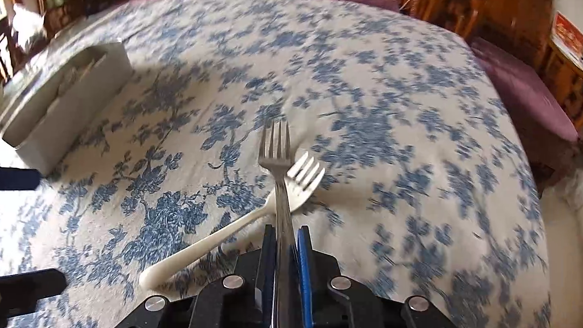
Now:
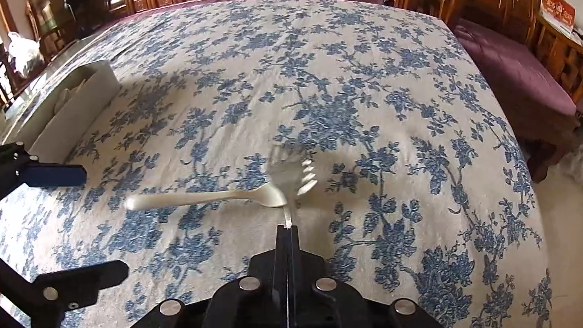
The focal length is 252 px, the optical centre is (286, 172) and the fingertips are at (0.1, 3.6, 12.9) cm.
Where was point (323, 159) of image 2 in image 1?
[363, 176]
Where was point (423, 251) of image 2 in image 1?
[453, 273]
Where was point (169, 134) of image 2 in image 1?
[193, 131]
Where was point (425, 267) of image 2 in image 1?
[454, 289]
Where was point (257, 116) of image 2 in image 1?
[292, 123]
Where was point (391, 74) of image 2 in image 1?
[421, 91]
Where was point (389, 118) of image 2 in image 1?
[422, 139]
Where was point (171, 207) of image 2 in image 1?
[200, 216]
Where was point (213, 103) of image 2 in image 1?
[242, 102]
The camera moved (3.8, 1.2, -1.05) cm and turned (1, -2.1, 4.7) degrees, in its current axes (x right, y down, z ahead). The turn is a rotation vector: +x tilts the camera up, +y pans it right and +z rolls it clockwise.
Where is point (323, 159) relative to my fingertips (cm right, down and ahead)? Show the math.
Match in image 1: (363, 176)
Lens distortion: small
Corrected for the turn = (363, 176) rotated by (-1, 2.1, -4.7) degrees = (373, 174)
Parallax in x = 373 - 323 = 50 px
Pixels from centre = 373 - 286 = 87 px
Depth = (focal length × move right - pixels from centre × move ahead) / parallax = (252 × 3.8 - 87 × (-1.05)) / 50 = (957.6 - (-91.35)) / 50 = 1048.95 / 50 = 21.0 cm
Right of the camera = (x - centre x) × depth / focal length = (323 - 286) × 21.0 / 252 = 3.1 cm
Down from the camera = (y - centre y) × depth / focal length = (159 - 172) × 21.0 / 252 = -1.1 cm
From the fingertips = (right, down, depth) - fingertips = (3.1, -1.1, 21.0) - (0.1, 3.6, 12.9) = (3.0, -4.7, 8.1) cm
Between the fingers? no
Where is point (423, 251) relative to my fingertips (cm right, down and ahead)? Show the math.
Match in image 1: (453, 273)
Lens distortion: too large to triangulate
Depth ≈ 14.8 cm
Right of the camera ≈ 9.4 cm
Down from the camera ≈ 5.4 cm
From the fingertips = (right, down, depth) - fingertips = (9.4, 5.4, 14.8) - (0.1, 3.6, 12.9) = (9.3, 1.8, 1.9) cm
Between the fingers? no
